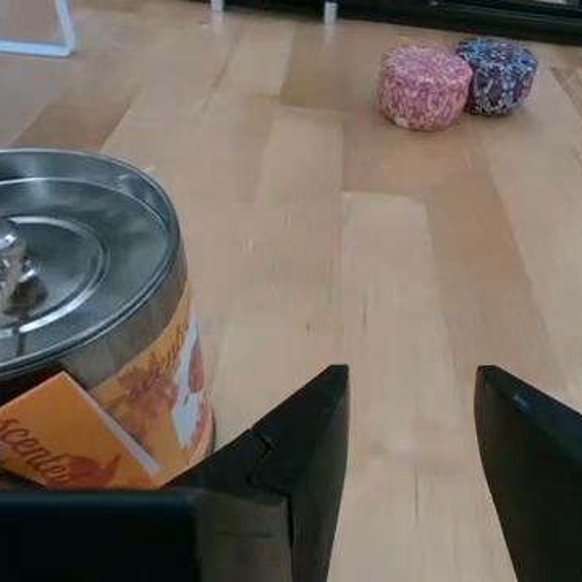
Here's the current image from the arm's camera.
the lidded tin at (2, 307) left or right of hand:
left
